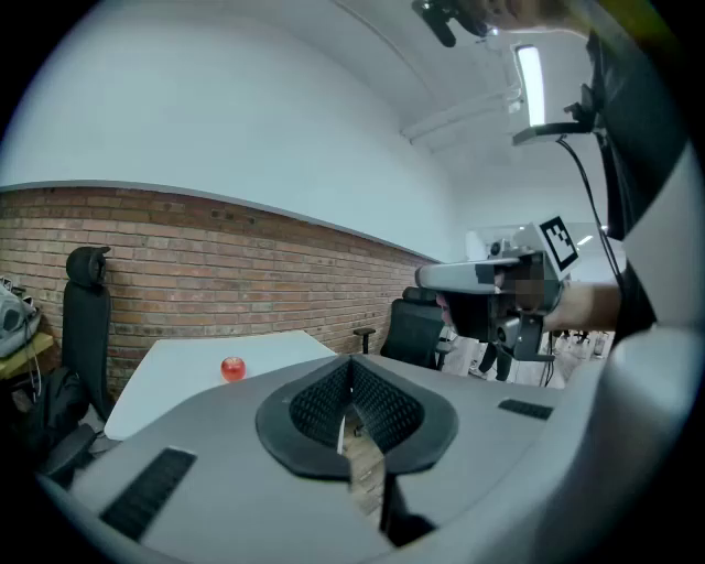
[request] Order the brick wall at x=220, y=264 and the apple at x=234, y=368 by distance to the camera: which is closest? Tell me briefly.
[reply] Going with the apple.
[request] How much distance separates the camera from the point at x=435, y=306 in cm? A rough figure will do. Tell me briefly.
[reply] I'd estimate 133 centimeters.
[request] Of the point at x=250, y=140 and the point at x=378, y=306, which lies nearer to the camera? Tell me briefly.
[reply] The point at x=250, y=140.
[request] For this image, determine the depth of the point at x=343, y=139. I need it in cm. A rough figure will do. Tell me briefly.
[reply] 93 centimeters, roughly.
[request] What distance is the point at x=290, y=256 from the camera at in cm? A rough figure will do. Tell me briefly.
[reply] 91 centimeters, roughly.
